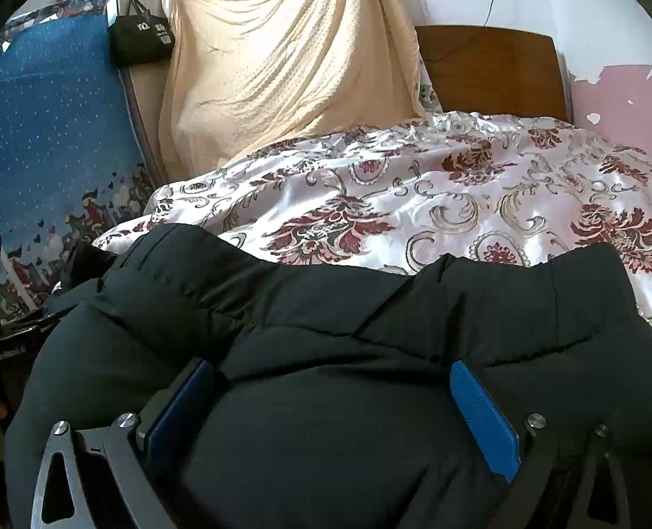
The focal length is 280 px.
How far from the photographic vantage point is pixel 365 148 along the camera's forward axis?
0.70 meters

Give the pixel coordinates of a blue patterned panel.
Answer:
(44, 134)

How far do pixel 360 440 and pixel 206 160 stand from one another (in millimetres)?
1116

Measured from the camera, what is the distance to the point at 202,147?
947 mm

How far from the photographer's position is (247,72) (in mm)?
914

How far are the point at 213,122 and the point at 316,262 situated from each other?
93.8cm

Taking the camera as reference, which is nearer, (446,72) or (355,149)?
(355,149)

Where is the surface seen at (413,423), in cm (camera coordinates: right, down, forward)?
(3.2, 5.8, 8.6)

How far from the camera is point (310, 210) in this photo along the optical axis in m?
0.37

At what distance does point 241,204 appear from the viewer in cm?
38.8

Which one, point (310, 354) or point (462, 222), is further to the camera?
point (462, 222)

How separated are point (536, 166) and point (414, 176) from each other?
9.74 inches

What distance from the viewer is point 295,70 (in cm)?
87.6

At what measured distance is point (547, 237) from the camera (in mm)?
230

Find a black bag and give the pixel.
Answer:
(141, 33)

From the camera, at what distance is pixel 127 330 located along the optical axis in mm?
122

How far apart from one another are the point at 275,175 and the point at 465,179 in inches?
13.87

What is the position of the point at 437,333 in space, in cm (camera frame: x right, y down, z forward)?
(5.2, 3.2, 12.0)

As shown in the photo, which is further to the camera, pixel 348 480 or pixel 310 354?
pixel 310 354
